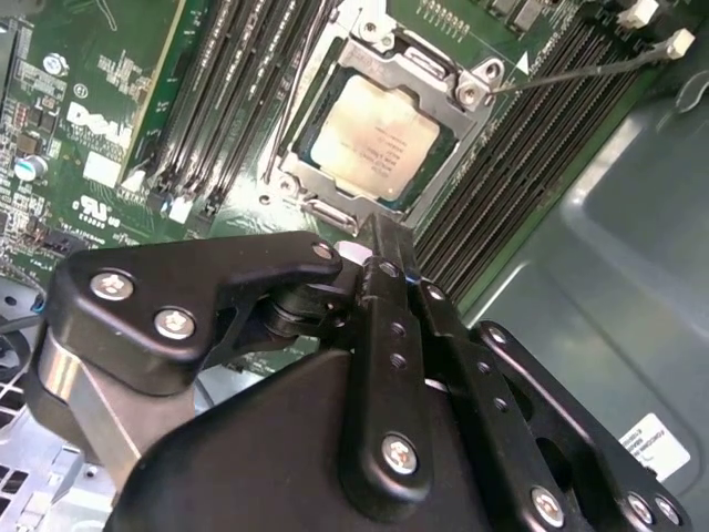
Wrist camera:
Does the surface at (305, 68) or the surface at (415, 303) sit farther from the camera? the surface at (305, 68)
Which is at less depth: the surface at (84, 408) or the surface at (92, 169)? the surface at (84, 408)
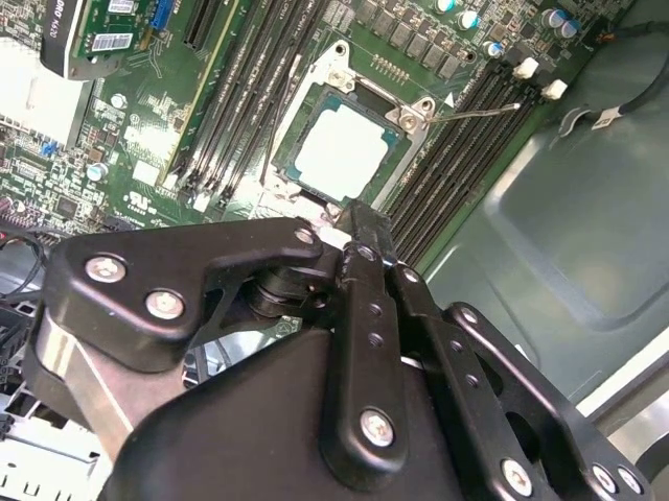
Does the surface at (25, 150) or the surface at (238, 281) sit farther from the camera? the surface at (25, 150)
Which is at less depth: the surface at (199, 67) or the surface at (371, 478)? the surface at (371, 478)
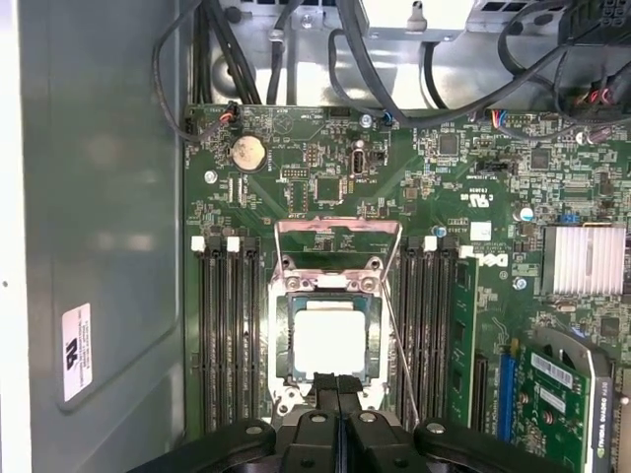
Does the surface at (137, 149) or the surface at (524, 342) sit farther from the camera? the surface at (524, 342)
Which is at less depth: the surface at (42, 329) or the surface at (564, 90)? the surface at (42, 329)
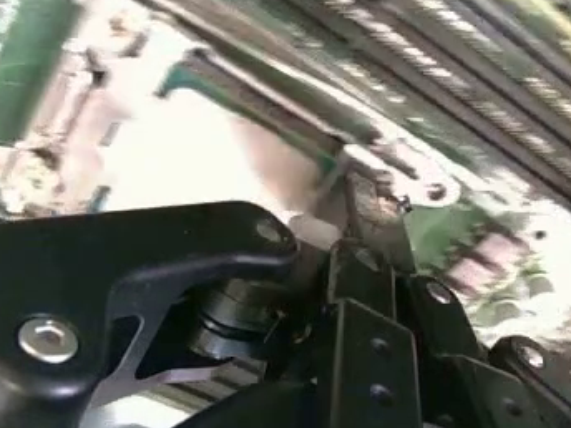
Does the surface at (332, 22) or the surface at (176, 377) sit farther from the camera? the surface at (332, 22)
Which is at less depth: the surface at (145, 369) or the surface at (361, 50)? the surface at (145, 369)
